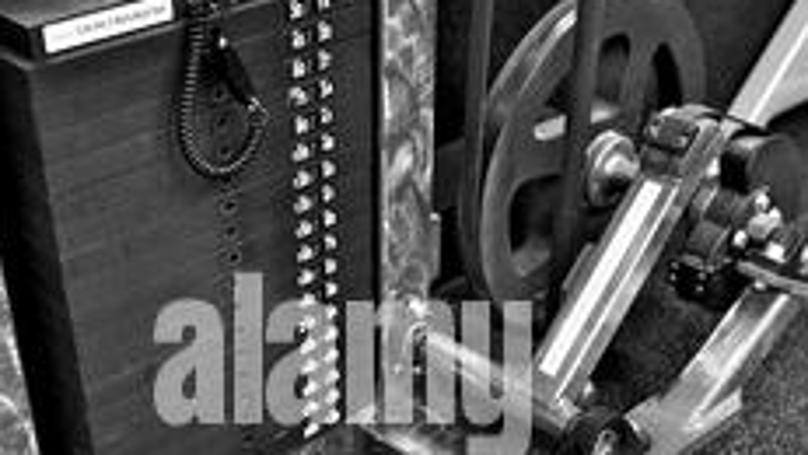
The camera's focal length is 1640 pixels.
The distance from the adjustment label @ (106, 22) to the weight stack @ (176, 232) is 20 cm.
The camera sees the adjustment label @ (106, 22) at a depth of 125 cm.
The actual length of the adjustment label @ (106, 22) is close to 10 cm.
